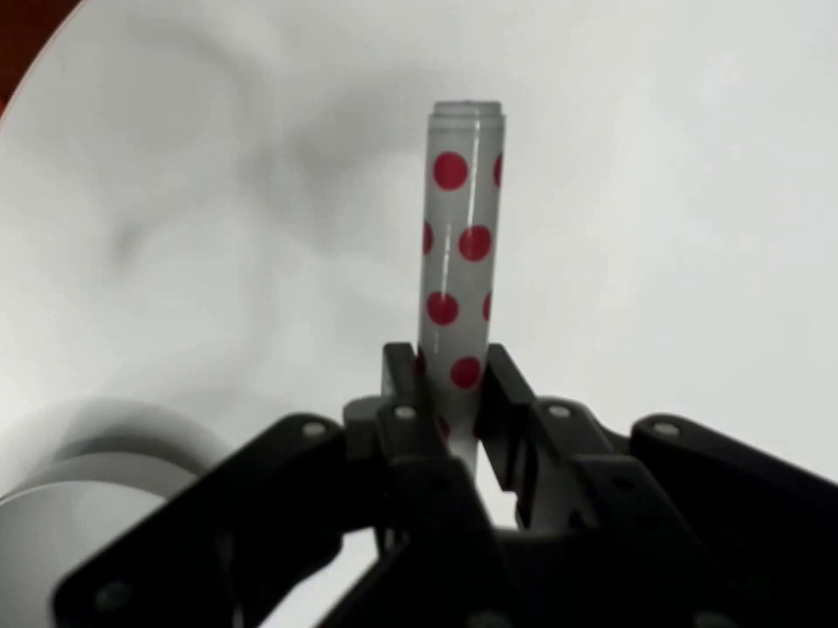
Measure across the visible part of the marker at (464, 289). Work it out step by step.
Real size ≈ 1.6 cm
Edge pixels: (420, 287), (492, 291)
Size in the image = √((492 - 420)² + (291 - 287)²) = 72 px
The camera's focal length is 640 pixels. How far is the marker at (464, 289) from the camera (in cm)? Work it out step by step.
Depth = focal length × real size / size in the image = 640 × 1.6 / 72 = 14.2 cm
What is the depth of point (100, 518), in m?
0.418
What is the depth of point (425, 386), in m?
0.142
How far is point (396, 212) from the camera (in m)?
0.341
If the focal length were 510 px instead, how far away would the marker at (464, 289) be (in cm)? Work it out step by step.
Depth = focal length × real size / size in the image = 510 × 1.6 / 72 = 11.3 cm
